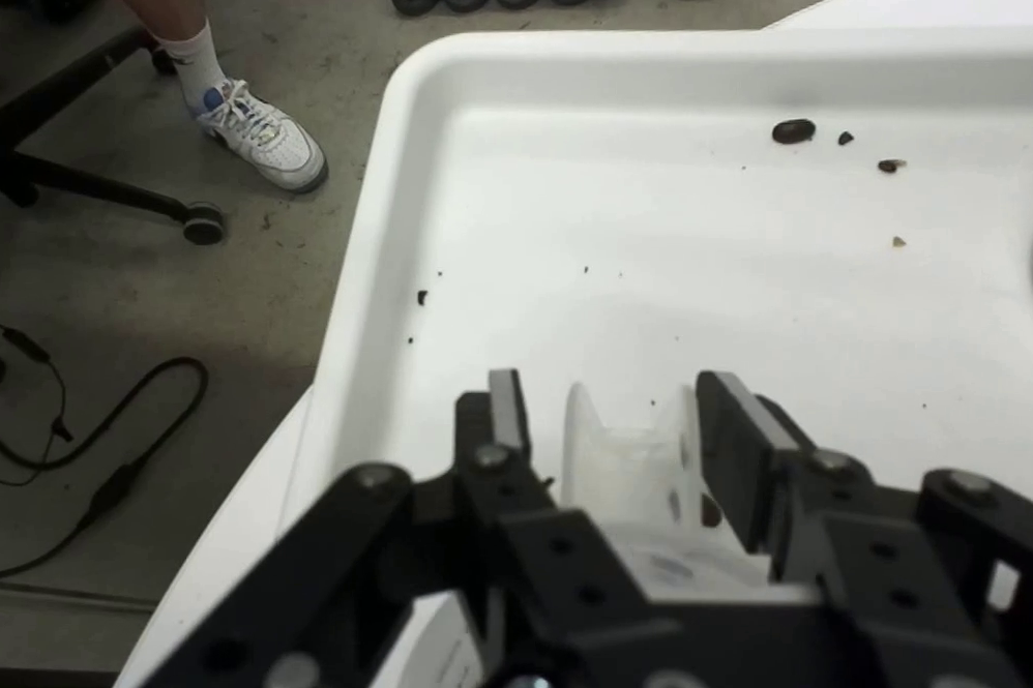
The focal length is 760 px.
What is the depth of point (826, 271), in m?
0.251
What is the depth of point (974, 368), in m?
0.230
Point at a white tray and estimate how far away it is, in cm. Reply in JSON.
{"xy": [566, 147], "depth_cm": 28.9}
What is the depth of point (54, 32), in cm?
150.0
